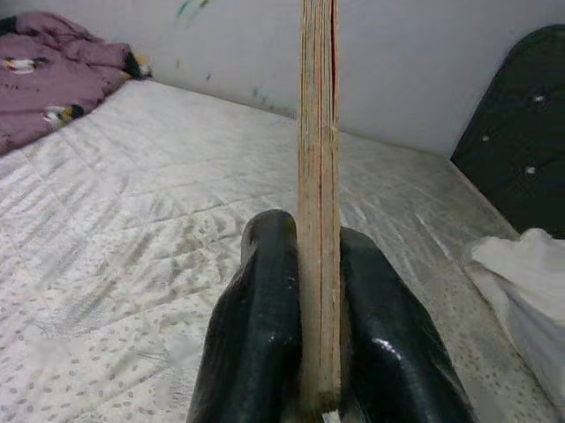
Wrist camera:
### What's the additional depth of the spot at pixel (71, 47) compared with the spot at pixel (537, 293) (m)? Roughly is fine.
0.58 m

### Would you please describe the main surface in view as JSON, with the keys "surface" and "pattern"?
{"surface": "pale fabric covering, like a bed sheet", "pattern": "small floral print"}

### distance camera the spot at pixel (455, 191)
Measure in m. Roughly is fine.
1.21 m

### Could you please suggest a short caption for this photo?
Gripper holding a thin, layered tan object

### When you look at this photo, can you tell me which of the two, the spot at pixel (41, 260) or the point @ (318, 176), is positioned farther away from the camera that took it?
the spot at pixel (41, 260)

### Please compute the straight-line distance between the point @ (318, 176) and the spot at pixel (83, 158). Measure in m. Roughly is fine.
0.86 m

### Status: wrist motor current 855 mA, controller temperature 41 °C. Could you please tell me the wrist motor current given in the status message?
855 mA

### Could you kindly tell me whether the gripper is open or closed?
Closed on an object

